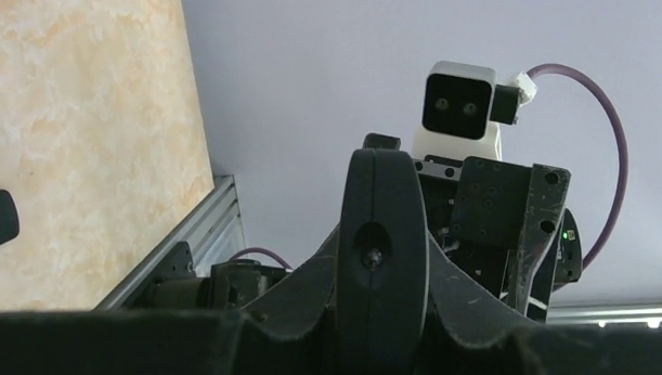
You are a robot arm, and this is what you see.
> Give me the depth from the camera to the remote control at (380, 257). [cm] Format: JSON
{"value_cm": 7.6}
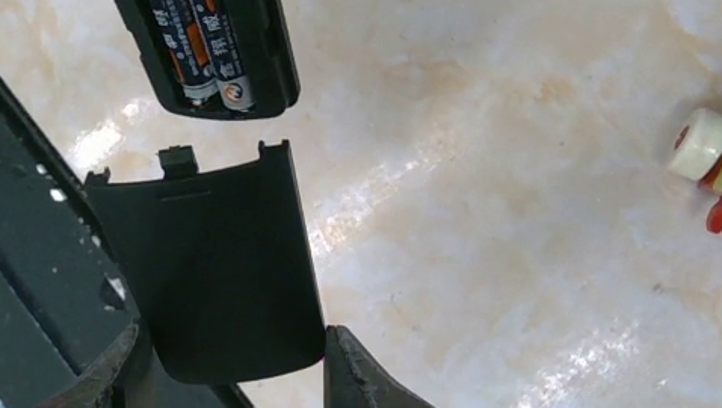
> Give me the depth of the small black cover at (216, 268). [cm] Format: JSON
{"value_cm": 12.4}
